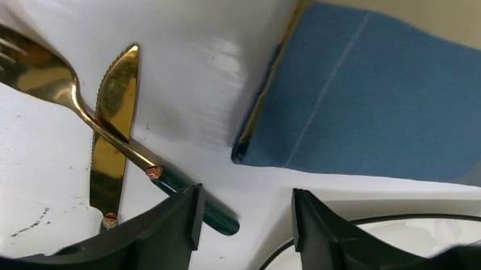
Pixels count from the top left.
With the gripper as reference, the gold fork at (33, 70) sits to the left.
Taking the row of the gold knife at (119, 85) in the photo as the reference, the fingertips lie below it.
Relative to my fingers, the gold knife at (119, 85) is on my left.
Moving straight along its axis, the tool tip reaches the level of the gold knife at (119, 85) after 1.9 cm.
